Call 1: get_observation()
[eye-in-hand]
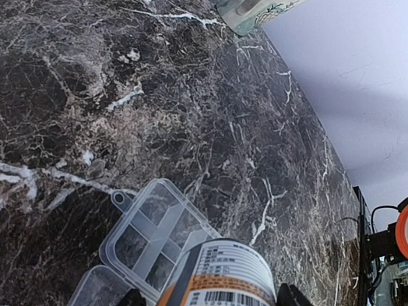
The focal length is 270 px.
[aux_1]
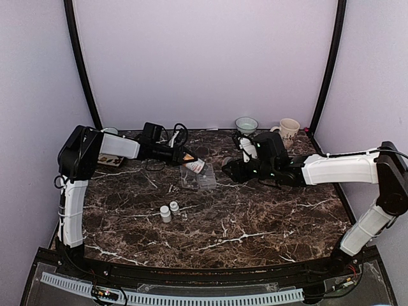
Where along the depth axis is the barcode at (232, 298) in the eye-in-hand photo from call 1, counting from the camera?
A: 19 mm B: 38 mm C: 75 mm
C
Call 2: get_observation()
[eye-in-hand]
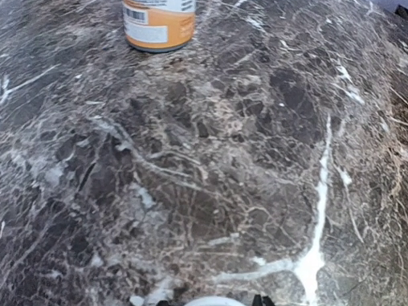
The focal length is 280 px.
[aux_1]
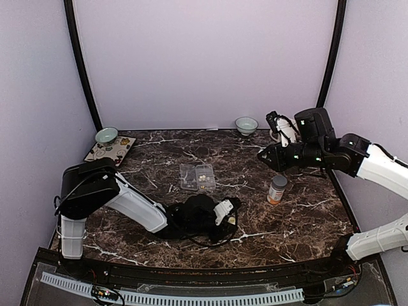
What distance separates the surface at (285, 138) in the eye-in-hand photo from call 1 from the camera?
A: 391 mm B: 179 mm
A
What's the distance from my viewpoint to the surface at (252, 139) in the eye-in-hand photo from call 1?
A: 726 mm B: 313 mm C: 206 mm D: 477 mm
B
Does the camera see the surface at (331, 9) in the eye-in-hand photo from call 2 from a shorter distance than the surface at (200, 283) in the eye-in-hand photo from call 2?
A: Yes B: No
B
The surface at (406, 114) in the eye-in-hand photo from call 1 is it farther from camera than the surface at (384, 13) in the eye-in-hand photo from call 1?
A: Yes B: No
A
